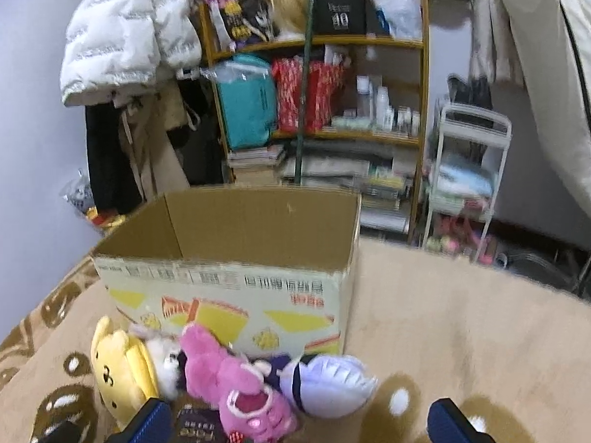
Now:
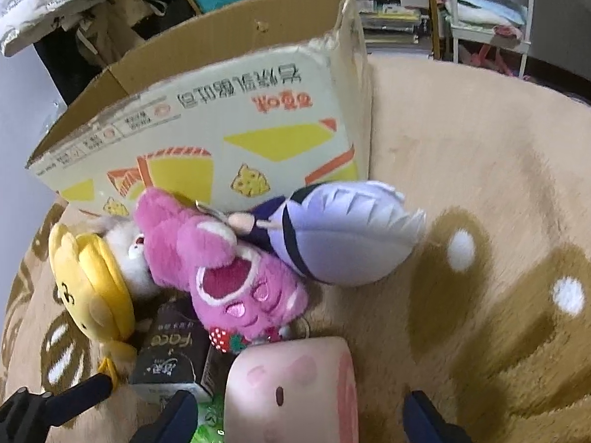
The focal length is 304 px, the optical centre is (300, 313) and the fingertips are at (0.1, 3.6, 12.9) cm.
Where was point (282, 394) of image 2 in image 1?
out of view
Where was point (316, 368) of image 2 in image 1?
out of view
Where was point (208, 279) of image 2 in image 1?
[240, 399]
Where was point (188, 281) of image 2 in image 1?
[219, 398]
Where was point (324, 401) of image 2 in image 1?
out of view
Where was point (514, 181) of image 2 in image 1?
[445, 353]
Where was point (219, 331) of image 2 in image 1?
[238, 434]
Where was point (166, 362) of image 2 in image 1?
out of view
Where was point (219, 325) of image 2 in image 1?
[240, 430]
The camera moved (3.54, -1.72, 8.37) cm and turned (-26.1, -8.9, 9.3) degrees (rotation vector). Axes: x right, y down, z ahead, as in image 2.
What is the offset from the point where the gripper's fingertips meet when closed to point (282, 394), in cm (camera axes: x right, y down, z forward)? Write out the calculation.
In image 1: out of view, so can't triangulate
Depth ≈ 11.7 cm
Right of the camera = (x − centre x) × depth ÷ focal length = (282 − 300) × 11.7 ÷ 304 = -0.7 cm
Down from the camera = (y − centre y) × depth ÷ focal length = (394 − 313) × 11.7 ÷ 304 = 3.1 cm
Offset = (right, down, depth) − fingertips = (-0.7, 3.1, 11.7) − (0.1, 3.6, 12.9) = (-0.8, -0.5, -1.2) cm
Between the fingers? yes
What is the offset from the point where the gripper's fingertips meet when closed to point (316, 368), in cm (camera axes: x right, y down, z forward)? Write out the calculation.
In image 1: out of view, so can't triangulate
Depth ≈ 11.9 cm
Right of the camera = (x − centre x) × depth ÷ focal length = (316 − 300) × 11.9 ÷ 304 = 0.6 cm
Down from the camera = (y − centre y) × depth ÷ focal length = (368 − 313) × 11.9 ÷ 304 = 2.2 cm
Offset = (right, down, depth) − fingertips = (0.6, 2.2, 11.9) − (0.1, 3.6, 12.9) = (0.5, -1.4, -1.0) cm
Between the fingers? maybe
